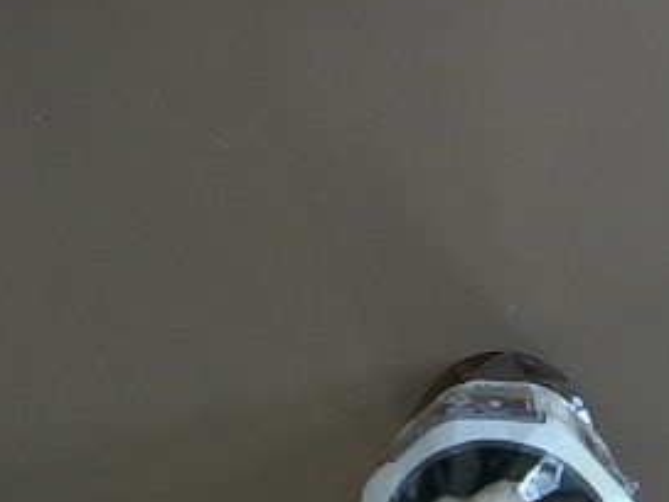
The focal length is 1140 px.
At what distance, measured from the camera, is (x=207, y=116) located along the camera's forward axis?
442mm

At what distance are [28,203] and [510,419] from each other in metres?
0.260

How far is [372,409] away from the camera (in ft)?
1.406

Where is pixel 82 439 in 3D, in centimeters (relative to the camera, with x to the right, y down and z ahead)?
(-9.5, 7.0, 44.6)

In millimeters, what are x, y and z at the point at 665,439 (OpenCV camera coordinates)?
(118, 67, 412)

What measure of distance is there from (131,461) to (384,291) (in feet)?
0.376

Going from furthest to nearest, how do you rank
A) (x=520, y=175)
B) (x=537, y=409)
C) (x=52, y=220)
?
1. (x=52, y=220)
2. (x=520, y=175)
3. (x=537, y=409)

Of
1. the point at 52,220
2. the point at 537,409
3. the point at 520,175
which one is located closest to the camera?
the point at 537,409

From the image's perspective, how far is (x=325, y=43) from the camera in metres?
0.435

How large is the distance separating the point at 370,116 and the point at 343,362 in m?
0.093

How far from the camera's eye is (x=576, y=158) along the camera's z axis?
1.373 ft

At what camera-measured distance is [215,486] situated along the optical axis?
1.435ft

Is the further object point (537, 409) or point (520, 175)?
point (520, 175)

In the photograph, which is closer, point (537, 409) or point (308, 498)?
point (537, 409)

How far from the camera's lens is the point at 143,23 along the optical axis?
447 mm

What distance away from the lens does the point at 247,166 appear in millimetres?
439

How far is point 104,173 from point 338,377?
0.395ft

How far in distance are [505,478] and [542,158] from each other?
7.86 inches

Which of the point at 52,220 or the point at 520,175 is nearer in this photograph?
the point at 520,175

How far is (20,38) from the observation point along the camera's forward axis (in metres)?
0.455

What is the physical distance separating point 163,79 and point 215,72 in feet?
0.068

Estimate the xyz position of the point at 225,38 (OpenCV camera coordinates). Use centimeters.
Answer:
(-4.3, -8.3, 44.1)

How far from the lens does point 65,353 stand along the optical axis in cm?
44.8
